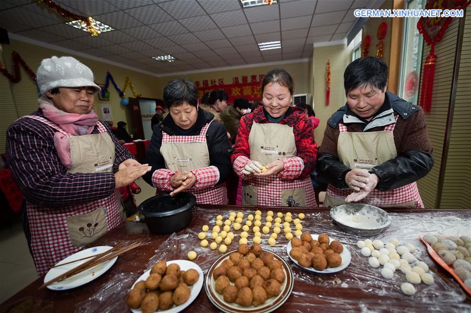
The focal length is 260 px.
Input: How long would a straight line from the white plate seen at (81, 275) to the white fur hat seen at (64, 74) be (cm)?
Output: 75.5
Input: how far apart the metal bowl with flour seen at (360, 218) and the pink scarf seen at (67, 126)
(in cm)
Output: 121.9
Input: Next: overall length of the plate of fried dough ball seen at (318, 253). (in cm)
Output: 20.0
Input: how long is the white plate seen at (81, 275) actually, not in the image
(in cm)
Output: 22.7
